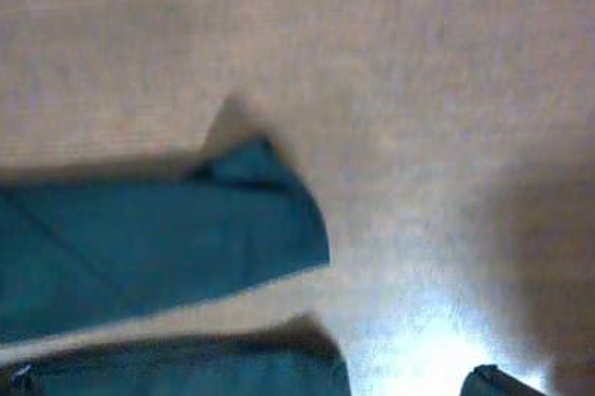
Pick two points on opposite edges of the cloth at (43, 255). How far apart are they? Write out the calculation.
True size ≈ 7.6 cm
Endpoints: (30, 185), (57, 331)
Size in pixels = sqrt((57 - 30)^2 + (331 - 185)^2) = 148 px
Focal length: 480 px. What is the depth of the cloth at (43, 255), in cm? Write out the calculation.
Depth = focal length * true size / size in pixels = 480 * 7.6 / 148 = 24.6 cm
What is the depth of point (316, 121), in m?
0.222
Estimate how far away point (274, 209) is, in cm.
22.4
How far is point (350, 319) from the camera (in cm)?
23.3
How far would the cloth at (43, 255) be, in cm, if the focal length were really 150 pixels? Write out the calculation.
Depth = focal length * true size / size in pixels = 150 * 7.6 / 148 = 7.7 cm
